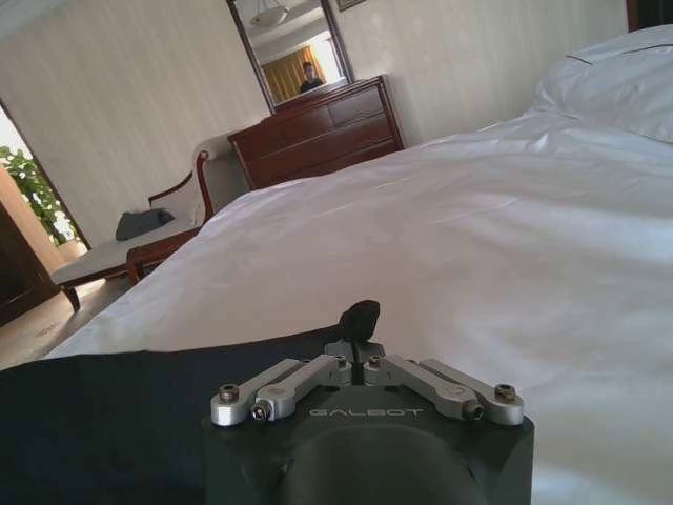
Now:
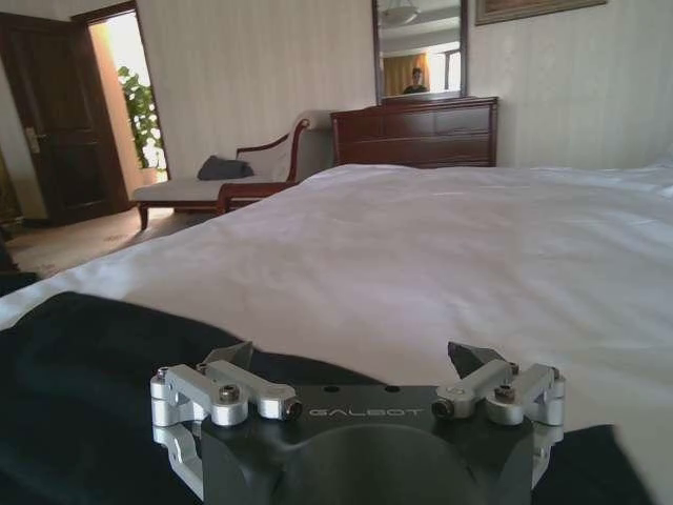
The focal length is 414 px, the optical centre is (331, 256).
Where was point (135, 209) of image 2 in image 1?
[61, 293]
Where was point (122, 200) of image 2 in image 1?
[47, 285]
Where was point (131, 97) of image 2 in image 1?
[22, 175]
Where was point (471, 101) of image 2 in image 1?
[358, 86]
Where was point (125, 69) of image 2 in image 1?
[5, 149]
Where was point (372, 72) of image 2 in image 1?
[256, 82]
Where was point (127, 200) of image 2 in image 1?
[52, 283]
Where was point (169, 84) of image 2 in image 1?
[55, 152]
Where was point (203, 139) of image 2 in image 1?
[110, 198]
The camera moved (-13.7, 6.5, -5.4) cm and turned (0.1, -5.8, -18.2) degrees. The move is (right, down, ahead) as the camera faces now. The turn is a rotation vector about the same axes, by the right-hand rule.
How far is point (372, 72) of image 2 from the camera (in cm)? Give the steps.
Same point in image 1: (256, 82)
Lens distortion: small
Corrected for the turn = (256, 82) rotated by (-0.1, 5.8, 18.2) degrees = (355, 76)
Shift in x = 355 - 372 = -17 px
Pixels from centre = 355 - 331 = 24 px
Depth = (focal length × move right - pixels from centre × move ahead) / shift = (414 × (-13.7) - 24 × (-5.4)) / (-17) = (-5671.8 - (-129.6)) / (-17) = -5542.2 / (-17) = 326.0 cm
